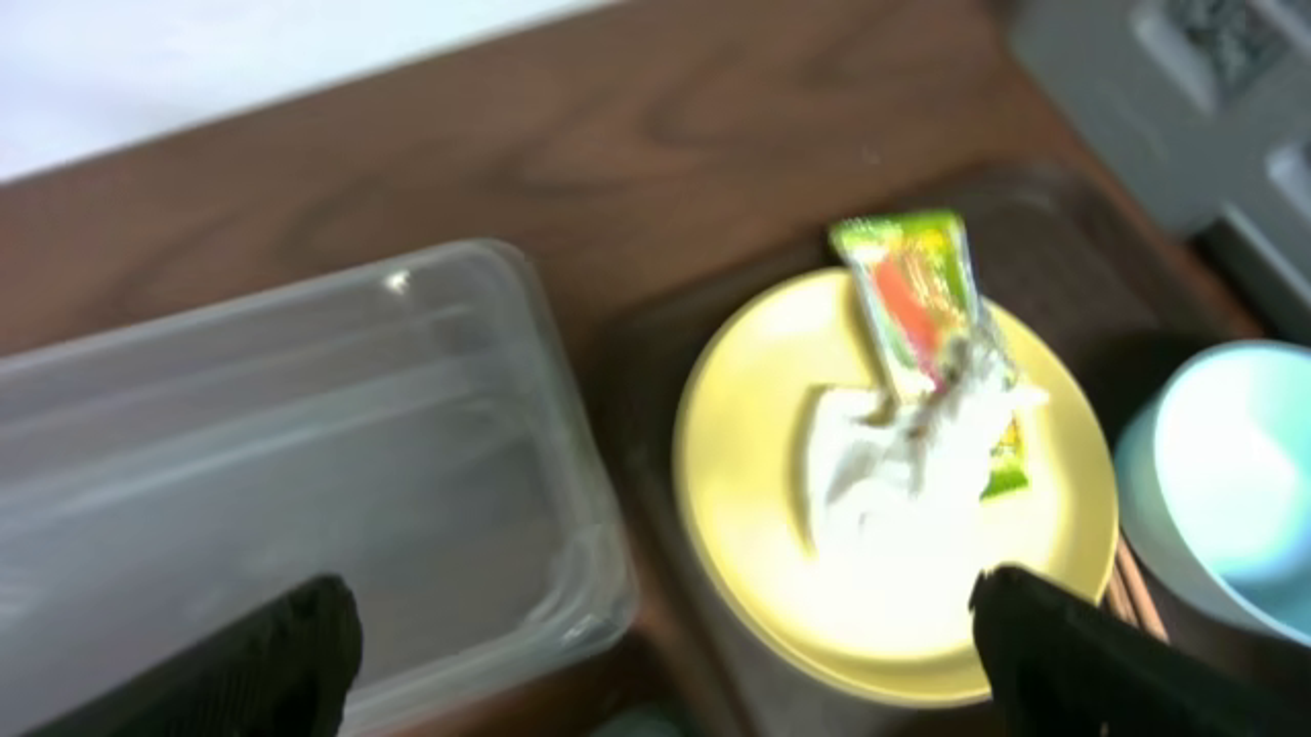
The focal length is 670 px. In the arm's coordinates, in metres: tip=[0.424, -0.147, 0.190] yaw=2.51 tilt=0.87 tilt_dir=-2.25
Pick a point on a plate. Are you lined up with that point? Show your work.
Plate: at (867, 627)
Going straight down, the gripper lands at: (630, 643)
Error right in the image ≈ 0.098 m
Error up in the image ≈ 0.007 m
Image right, in the arm's axes = (cos(yaw), sin(yaw)) = (cos(2.51), sin(2.51)) = (-0.807, 0.590)
Image up, in the arm's axes = (-sin(yaw), cos(yaw)) = (-0.590, -0.807)
Move = error right * image right + error up * image up = 0.098 * (-0.807, 0.590) + 0.007 * (-0.590, -0.807) = (-0.083, 0.052) m
Target = tip + move = (0.424, -0.147) + (-0.083, 0.052) = (0.341, -0.095) m
Distance to move = sqrt((-0.083)^2 + 0.052^2) = 0.098 m
Lined up (within 0.02 m)? 0.098 >= 0.02, so no
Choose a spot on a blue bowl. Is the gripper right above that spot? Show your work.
Blue bowl: at (1213, 451)
Going straight down, the gripper lands at: (630, 643)
Error right in the image ≈ 0.268 m
Error up in the image ≈ 0.083 m
Image right, in the arm's axes = (cos(yaw), sin(yaw)) = (cos(2.51), sin(2.51)) = (-0.807, 0.590)
Image up, in the arm's axes = (-sin(yaw), cos(yaw)) = (-0.590, -0.807)
Move = error right * image right + error up * image up = 0.268 * (-0.807, 0.590) + 0.083 * (-0.590, -0.807) = (-0.265, 0.091) m
Target = tip + move = (0.424, -0.147) + (-0.265, 0.091) = (0.159, -0.056) m
Distance to move = sqrt((-0.265)^2 + 0.091^2) = 0.280 m
Lined up (within 0.02 m)? 0.280 >= 0.02, so no
